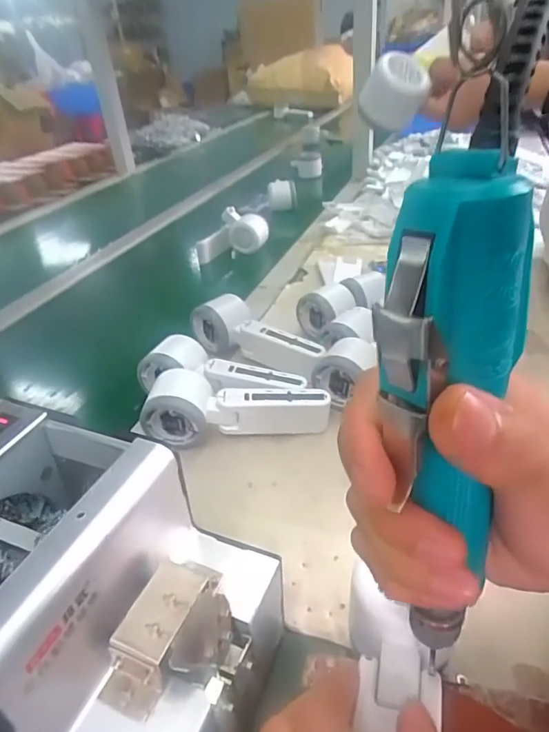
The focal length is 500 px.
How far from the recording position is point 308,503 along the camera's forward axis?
398mm

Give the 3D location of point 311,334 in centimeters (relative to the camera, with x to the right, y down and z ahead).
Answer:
(4.5, -3.8, 60.5)

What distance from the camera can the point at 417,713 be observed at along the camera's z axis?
0.214m

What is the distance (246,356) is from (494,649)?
0.362 meters

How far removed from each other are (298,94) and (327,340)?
207.6cm

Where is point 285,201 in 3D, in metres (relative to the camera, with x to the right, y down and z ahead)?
(0.023, -0.335, 1.018)

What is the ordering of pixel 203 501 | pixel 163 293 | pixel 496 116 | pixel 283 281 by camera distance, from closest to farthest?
pixel 496 116
pixel 203 501
pixel 283 281
pixel 163 293

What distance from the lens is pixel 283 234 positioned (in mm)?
1062

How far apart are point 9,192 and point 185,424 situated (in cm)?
102.9

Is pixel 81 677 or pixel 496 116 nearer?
pixel 496 116

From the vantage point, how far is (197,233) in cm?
133.0

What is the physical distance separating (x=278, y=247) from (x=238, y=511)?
0.781 m

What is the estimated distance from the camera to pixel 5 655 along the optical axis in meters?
0.176

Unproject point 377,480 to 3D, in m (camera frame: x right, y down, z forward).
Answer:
(0.034, 0.038, 0.166)

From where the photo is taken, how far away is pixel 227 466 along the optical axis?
0.440m

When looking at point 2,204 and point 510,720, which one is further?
point 2,204

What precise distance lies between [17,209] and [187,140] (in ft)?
2.465

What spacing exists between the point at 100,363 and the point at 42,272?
0.305m

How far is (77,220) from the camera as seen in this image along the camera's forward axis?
55.29 inches

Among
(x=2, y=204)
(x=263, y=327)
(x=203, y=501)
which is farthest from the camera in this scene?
(x=2, y=204)

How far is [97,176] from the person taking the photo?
135.9 cm

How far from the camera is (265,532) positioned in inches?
15.06

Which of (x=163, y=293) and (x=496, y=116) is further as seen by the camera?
(x=163, y=293)
